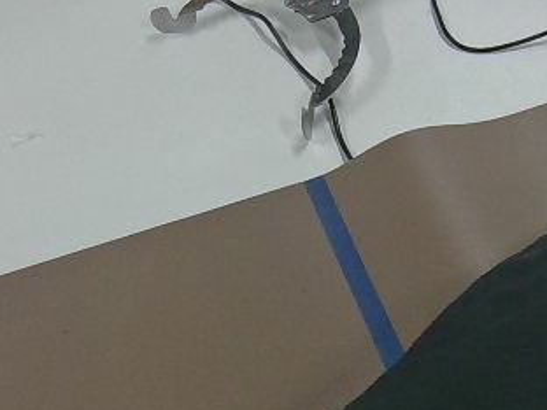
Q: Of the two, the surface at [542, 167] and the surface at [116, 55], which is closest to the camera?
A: surface at [542, 167]
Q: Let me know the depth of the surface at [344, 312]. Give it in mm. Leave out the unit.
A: 350
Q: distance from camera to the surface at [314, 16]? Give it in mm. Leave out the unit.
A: 602
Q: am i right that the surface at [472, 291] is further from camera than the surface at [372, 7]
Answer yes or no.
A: No.
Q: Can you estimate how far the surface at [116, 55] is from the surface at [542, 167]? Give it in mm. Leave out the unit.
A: 359
